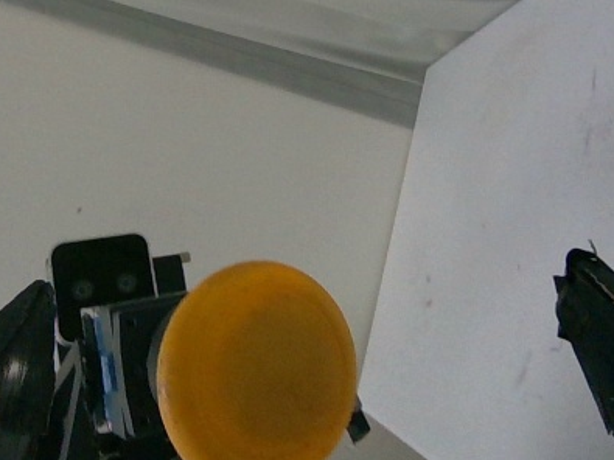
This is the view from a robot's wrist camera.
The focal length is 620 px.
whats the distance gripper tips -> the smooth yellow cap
0.5 inches
